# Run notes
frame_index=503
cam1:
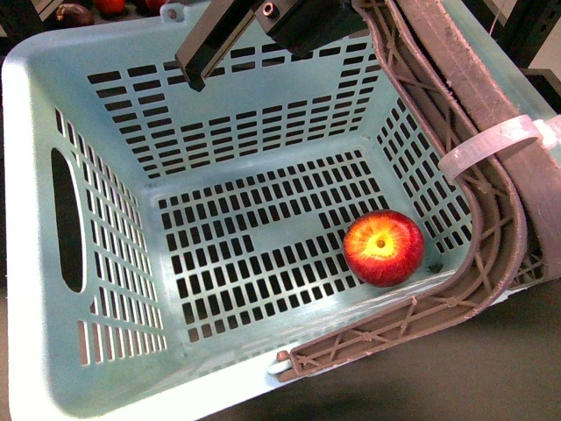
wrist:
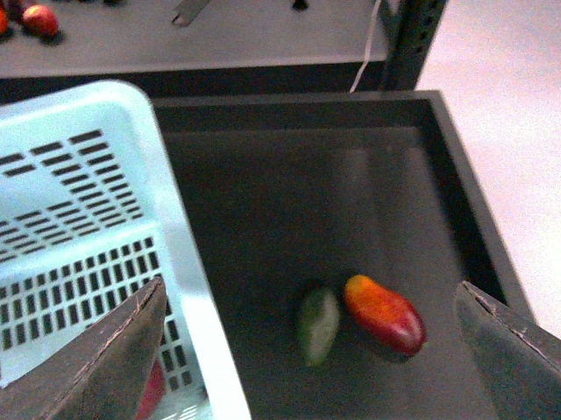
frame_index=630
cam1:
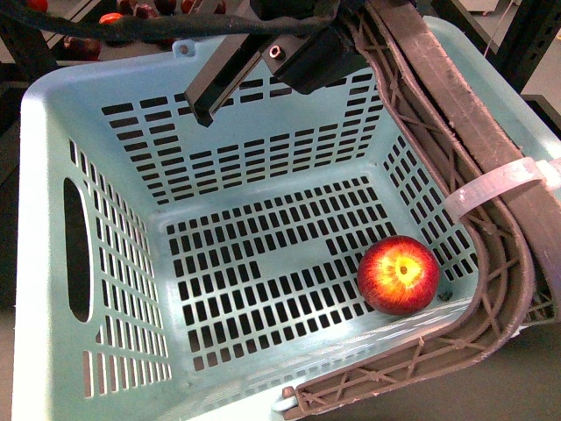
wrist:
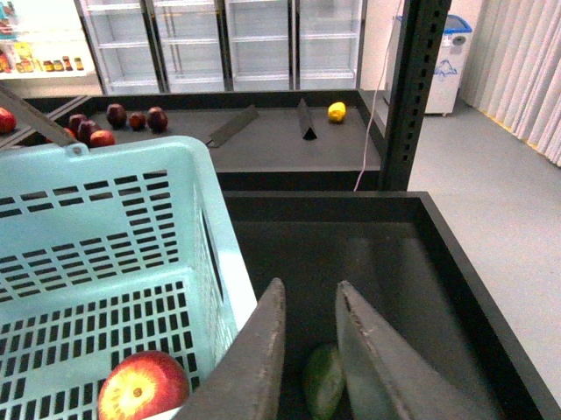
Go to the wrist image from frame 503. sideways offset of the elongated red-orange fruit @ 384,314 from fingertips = 125 mm right.
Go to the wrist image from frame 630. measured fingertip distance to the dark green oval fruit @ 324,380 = 410 mm.
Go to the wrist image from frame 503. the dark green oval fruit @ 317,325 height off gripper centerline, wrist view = 279 mm down.
